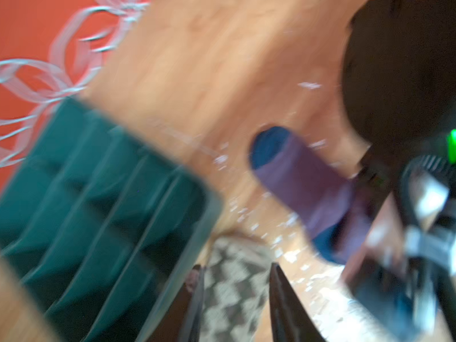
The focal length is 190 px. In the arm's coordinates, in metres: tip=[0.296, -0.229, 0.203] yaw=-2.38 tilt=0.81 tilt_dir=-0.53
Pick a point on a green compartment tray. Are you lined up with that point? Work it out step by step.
Green compartment tray: pixel (102, 220)
Spot straight below the gripper: (268, 245)
Offset right in the picture ~ -0.223 m
Offset up in the picture ~ 0.033 m
Picture right, in the arm's axes = (cos(yaw), sin(yaw)) = (cos(-2.38), sin(-2.38)) = (-0.724, -0.690)
Picture up, in the arm's axes = (-sin(yaw), cos(yaw)) = (0.690, -0.724)
Move = offset right * picture right + offset up * picture up = -0.223 * (-0.724, -0.690) + 0.033 * (0.690, -0.724) = (0.184, 0.130) m
Target = tip + move = (0.296, -0.229) + (0.184, 0.130) = (0.480, -0.099) m
Distance to move = sqrt(0.184**2 + 0.130**2) = 0.225 m
Lined up (within 0.02 m)? 0.225 >= 0.02, so no
